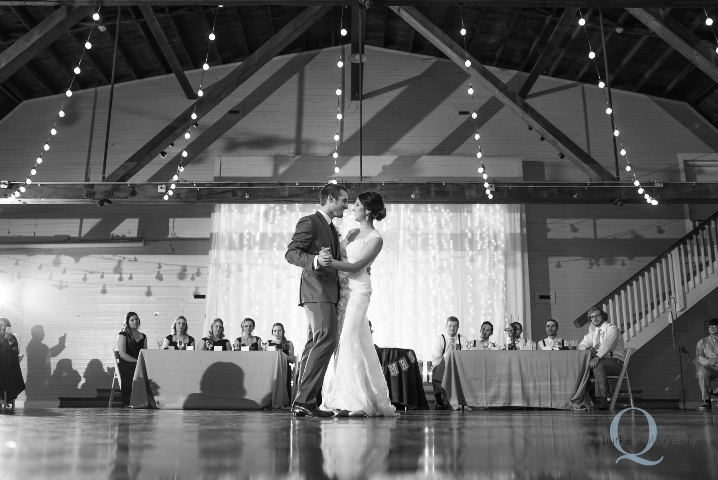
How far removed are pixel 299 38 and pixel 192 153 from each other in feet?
8.83

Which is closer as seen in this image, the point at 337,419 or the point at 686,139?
the point at 337,419

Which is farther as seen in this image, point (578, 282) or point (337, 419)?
point (578, 282)

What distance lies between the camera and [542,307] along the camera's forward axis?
9961 millimetres

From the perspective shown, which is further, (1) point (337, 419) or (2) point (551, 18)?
(2) point (551, 18)

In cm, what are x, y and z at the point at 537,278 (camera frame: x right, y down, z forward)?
(290, 62, 1005)

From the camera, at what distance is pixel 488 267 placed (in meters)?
9.73

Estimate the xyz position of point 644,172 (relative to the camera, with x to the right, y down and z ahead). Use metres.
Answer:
(4.81, -1.14, 10.42)

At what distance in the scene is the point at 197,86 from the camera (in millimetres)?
10844

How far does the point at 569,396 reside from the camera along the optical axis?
6.17 metres

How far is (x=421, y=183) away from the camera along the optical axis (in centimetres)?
851

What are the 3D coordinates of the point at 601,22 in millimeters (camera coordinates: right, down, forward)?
(3152, -2820, 8062)

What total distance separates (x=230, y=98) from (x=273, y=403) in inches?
257

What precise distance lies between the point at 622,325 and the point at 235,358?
6184 millimetres

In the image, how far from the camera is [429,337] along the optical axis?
9438 mm

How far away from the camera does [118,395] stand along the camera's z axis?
9.31 meters

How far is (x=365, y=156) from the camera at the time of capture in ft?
33.9

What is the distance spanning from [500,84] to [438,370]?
13.7 ft

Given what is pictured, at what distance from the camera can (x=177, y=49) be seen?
10.0 metres

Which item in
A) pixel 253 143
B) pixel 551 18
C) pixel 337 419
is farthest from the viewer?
pixel 253 143

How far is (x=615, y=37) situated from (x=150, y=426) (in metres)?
9.24

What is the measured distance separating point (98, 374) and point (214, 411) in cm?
553

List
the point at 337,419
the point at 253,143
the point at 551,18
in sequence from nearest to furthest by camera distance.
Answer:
the point at 337,419, the point at 551,18, the point at 253,143
